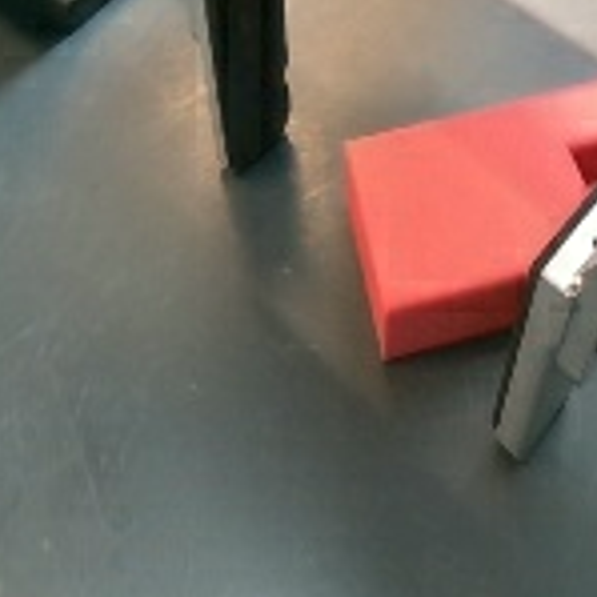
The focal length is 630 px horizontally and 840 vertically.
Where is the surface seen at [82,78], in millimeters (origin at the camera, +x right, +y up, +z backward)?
(-65, 49, -199)

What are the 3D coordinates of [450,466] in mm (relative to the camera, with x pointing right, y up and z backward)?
(32, -26, -127)

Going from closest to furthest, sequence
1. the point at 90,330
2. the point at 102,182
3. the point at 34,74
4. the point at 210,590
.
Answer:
the point at 210,590, the point at 90,330, the point at 102,182, the point at 34,74

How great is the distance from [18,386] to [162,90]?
0.08m

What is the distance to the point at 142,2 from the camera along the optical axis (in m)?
0.21

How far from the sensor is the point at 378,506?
0.12 m

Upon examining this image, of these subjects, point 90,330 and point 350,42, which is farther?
point 350,42

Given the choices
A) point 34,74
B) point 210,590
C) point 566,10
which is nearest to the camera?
point 566,10

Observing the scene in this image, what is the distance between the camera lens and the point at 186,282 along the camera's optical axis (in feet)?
0.52

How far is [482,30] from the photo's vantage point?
19.2 cm

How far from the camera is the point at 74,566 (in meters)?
0.13

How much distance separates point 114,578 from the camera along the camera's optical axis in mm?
124

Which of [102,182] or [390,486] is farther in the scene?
[102,182]

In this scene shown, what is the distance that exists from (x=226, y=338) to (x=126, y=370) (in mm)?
24

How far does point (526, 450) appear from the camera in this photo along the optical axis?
0.12 m

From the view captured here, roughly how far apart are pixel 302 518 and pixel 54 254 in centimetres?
8.6

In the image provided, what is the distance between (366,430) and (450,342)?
2.6 cm

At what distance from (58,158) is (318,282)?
0.08 meters

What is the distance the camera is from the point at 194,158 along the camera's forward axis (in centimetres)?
17.8

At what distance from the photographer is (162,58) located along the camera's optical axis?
7.87 inches

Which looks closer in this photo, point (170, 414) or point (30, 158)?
point (170, 414)

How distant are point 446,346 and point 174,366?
2.47 inches

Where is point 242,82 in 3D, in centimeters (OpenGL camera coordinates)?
(-1.4, 4.2, -17.1)
